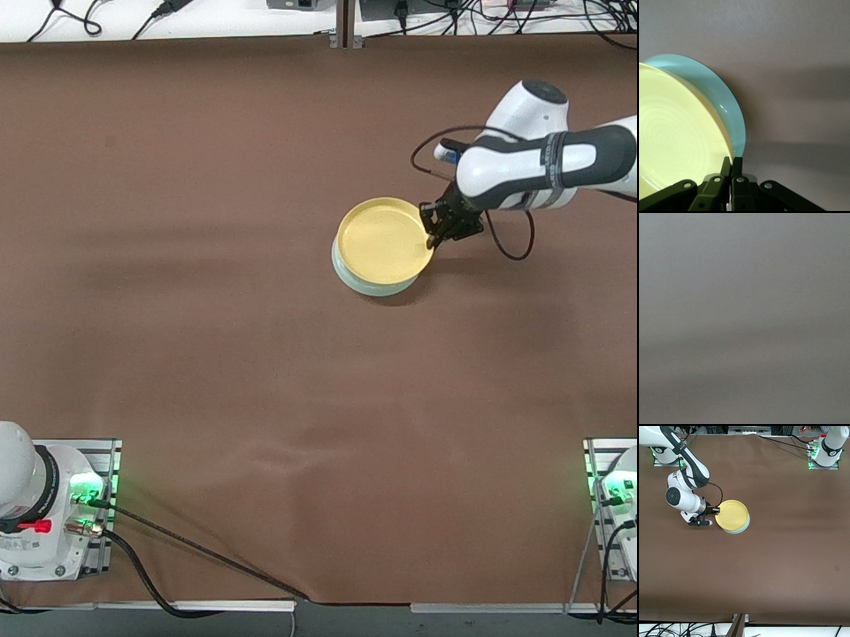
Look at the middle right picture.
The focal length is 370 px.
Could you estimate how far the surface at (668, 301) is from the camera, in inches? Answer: 24 in
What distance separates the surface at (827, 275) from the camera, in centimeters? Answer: 66 cm
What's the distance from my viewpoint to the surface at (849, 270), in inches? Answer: 26 in
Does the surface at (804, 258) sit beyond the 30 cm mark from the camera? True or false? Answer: true
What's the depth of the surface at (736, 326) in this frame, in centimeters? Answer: 65 cm
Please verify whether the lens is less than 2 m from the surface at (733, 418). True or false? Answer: true
